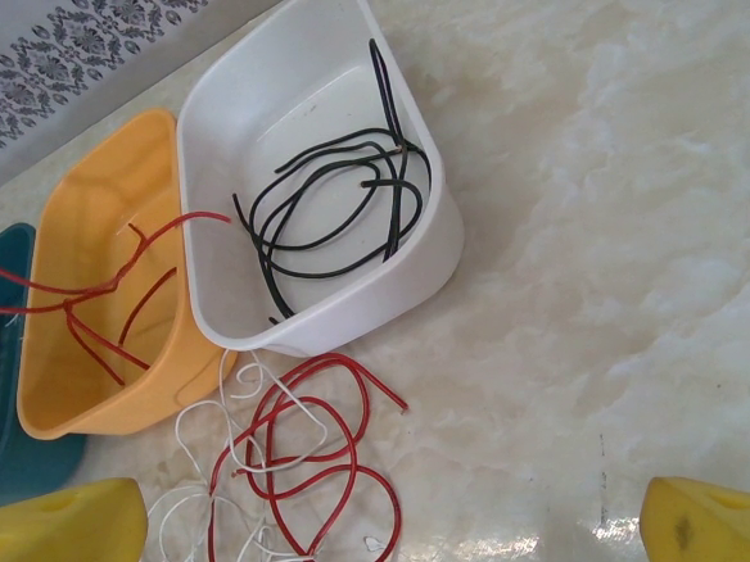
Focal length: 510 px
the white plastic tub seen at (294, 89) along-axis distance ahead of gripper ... 0.37 metres
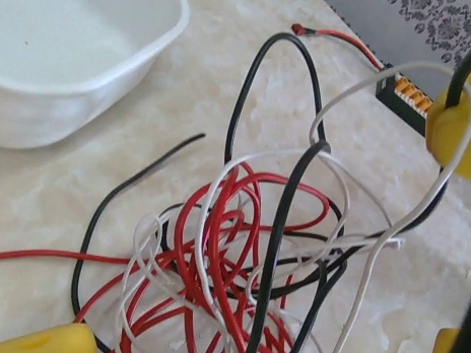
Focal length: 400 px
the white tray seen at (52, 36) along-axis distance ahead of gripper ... 0.21 metres
